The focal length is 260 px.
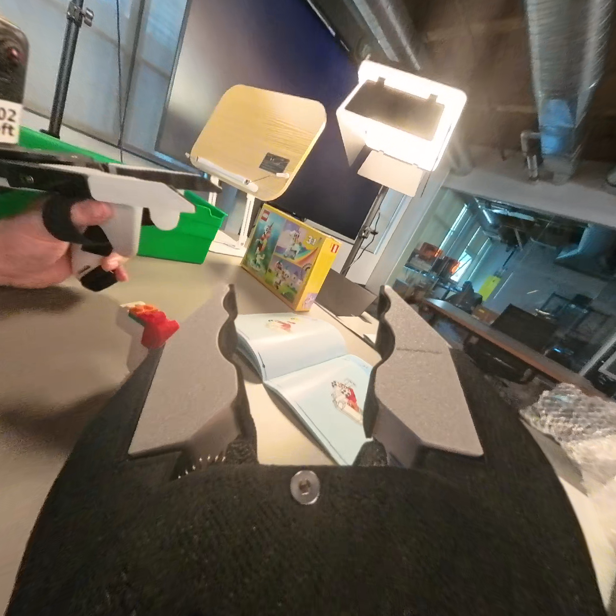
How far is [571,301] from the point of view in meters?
4.636

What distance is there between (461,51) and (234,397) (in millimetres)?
4289

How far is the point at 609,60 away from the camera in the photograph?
2.329 metres

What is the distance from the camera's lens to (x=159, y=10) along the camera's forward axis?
2.044 m

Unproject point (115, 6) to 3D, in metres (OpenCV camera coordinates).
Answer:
(-1.422, -2.228, 1.910)

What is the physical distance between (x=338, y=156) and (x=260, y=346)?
1.998 metres

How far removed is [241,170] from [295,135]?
14.7 cm

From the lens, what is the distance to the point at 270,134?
0.593 meters

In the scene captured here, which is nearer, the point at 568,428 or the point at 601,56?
the point at 568,428

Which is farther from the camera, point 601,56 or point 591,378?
point 591,378

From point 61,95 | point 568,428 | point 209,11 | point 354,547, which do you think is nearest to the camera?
point 354,547

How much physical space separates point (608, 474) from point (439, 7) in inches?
152.57

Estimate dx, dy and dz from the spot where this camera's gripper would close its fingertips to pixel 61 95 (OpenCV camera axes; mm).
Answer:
(-653, -551, 532)

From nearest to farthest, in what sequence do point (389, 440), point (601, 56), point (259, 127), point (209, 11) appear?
point (389, 440) < point (259, 127) < point (209, 11) < point (601, 56)

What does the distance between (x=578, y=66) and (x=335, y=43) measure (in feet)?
6.764

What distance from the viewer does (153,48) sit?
6.975ft

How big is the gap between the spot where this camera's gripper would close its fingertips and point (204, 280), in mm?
317

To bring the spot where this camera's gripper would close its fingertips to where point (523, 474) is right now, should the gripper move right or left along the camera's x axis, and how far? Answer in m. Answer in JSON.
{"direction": "right", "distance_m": 0.047}

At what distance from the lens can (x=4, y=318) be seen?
0.198 m

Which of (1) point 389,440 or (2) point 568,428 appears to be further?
(2) point 568,428

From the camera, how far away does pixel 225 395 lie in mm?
73

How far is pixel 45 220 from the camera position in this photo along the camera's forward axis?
18.1 cm

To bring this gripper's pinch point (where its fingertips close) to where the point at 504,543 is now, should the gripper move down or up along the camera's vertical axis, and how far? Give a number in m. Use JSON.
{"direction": "down", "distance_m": 0.053}

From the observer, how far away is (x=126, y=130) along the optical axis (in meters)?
2.256

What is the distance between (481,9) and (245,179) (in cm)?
347.5

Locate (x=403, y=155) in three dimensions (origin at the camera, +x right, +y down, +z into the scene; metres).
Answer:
(0.256, -0.411, 0.694)

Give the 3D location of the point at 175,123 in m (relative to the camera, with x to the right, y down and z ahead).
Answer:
(-0.647, -0.904, 1.263)
